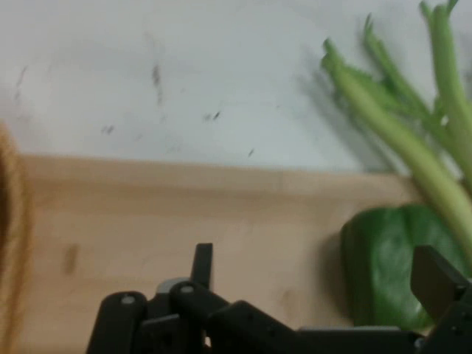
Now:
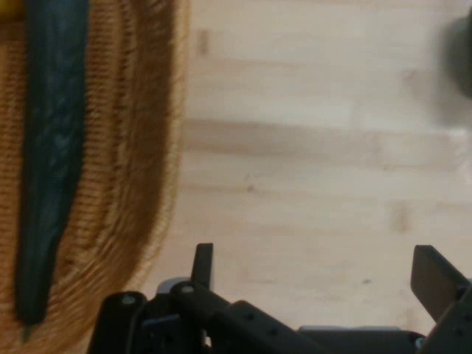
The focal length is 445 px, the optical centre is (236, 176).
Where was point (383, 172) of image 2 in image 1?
out of view
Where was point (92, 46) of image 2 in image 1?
out of view
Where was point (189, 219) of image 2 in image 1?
out of view
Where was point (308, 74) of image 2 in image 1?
hidden
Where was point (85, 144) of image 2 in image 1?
out of view
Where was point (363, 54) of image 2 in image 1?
[239, 269]
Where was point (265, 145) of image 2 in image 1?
out of view
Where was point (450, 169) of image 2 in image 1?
out of view
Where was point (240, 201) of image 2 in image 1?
out of view
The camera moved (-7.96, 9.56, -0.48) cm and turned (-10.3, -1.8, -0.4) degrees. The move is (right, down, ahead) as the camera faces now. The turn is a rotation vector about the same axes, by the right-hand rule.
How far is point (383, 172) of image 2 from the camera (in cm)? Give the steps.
Match in image 1: out of view, so can't triangulate
Depth ≈ 30.9 cm
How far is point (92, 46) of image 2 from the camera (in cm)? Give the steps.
Match in image 1: out of view, so can't triangulate
Depth ≈ 31.5 cm
